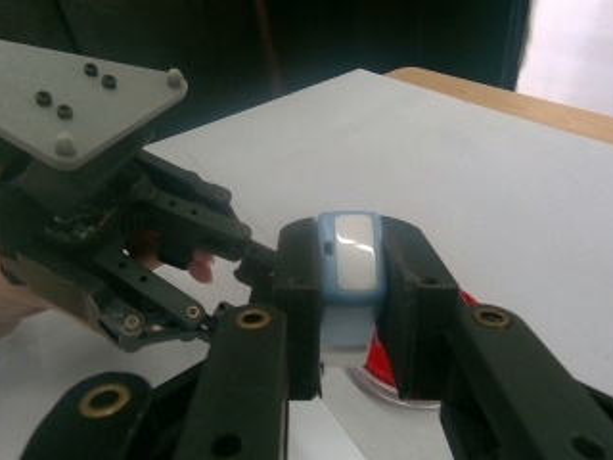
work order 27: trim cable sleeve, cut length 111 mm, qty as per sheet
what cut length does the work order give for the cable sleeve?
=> 111 mm
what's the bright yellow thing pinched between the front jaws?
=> it isn't yellow, it's a light blue thing with a white panel on it.
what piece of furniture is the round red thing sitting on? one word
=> table
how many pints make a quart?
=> two pints
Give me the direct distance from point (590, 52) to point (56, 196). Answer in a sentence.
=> The distance from point (590, 52) to point (56, 196) is 66.9 inches.
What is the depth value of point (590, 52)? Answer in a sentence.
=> The camera sees point (590, 52) at a depth of 53.7 inches.
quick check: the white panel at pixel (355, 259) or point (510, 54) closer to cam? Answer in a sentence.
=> Of the white panel at pixel (355, 259) and point (510, 54), the one in front from the camera's view is the white panel at pixel (355, 259).
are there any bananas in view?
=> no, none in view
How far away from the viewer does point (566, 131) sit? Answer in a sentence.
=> The scene depth at point (566, 131) is 15.4 inches.
